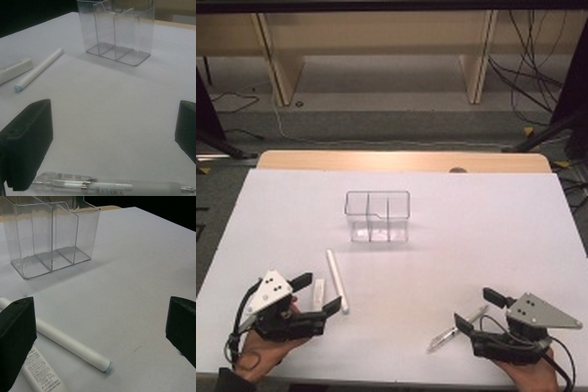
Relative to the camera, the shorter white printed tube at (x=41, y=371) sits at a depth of 13.6cm.
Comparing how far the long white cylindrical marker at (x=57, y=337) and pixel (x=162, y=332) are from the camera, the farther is pixel (x=162, y=332).
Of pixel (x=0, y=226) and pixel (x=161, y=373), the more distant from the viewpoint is pixel (x=0, y=226).
